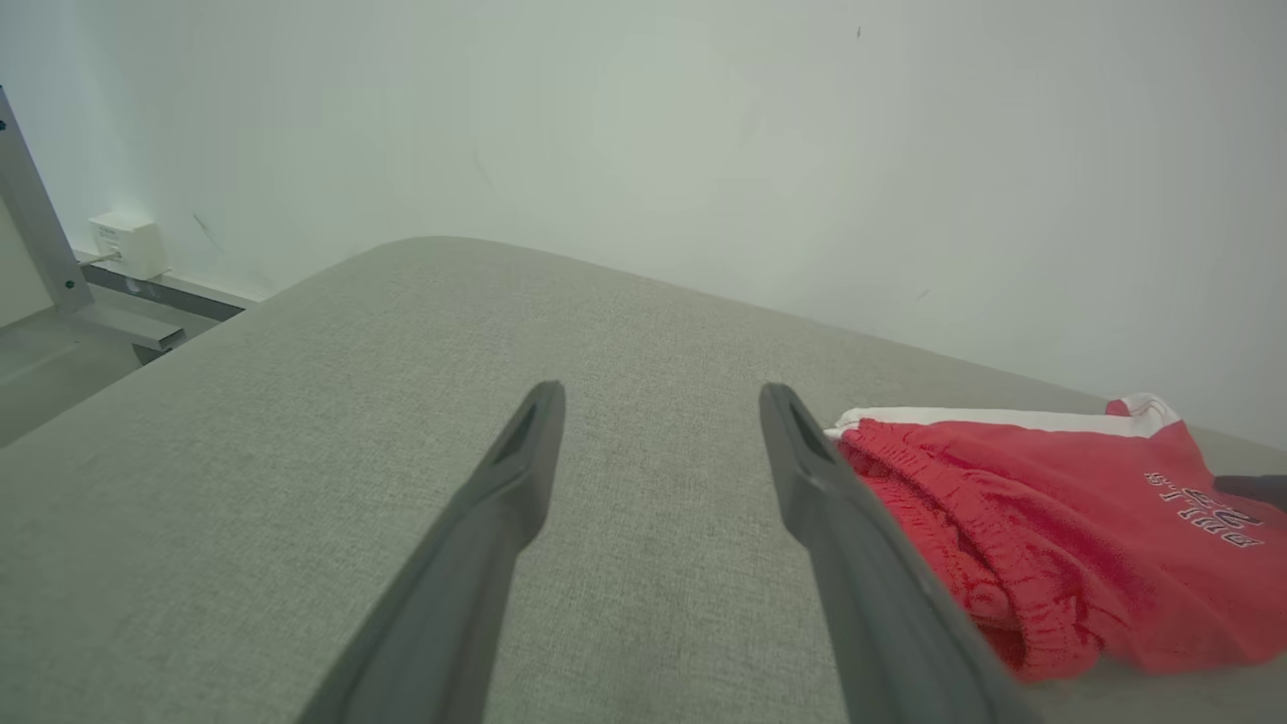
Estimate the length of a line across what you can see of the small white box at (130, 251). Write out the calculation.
Real size ≈ 10.7 cm
Opposite edges: (119, 213), (138, 278)
Size in pixels = √((138 − 119)² + (278 − 213)²) = 68 px
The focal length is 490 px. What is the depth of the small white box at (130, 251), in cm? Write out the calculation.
Depth = focal length × real size ÷ size in pixels = 490 × 10.7 ÷ 68 = 77.1 cm
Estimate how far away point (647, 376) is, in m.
0.304
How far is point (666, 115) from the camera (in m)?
0.551
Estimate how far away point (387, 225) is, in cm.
68.1
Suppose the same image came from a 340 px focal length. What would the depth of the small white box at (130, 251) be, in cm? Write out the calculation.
Depth = focal length × real size ÷ size in pixels = 340 × 10.7 ÷ 68 = 53.5 cm
